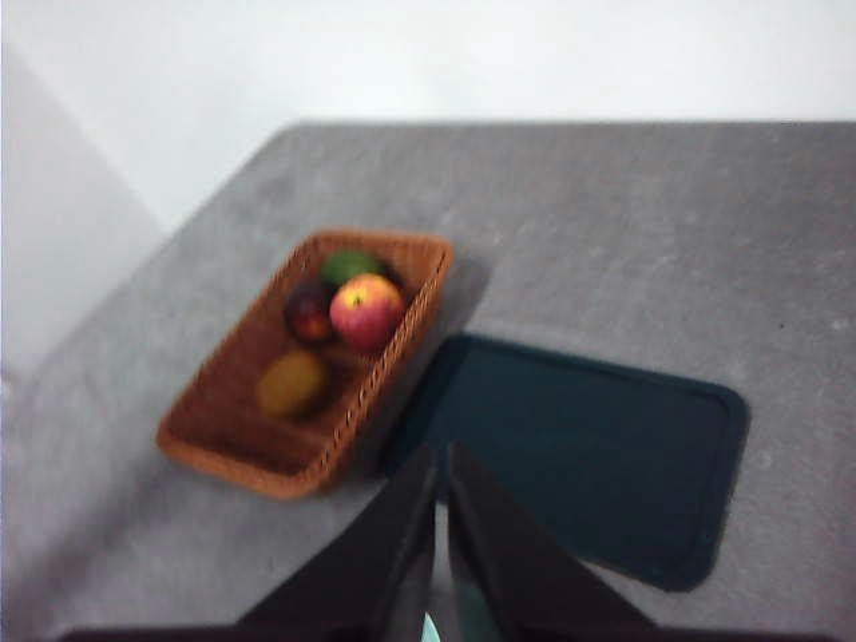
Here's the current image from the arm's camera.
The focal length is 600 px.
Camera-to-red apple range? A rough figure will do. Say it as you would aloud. five hundred fifty millimetres
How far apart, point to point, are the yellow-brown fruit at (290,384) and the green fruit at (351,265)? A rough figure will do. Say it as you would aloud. one hundred thirty-five millimetres
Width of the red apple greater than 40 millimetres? yes
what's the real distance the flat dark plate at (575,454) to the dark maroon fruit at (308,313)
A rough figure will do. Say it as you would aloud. two hundred eighty-five millimetres
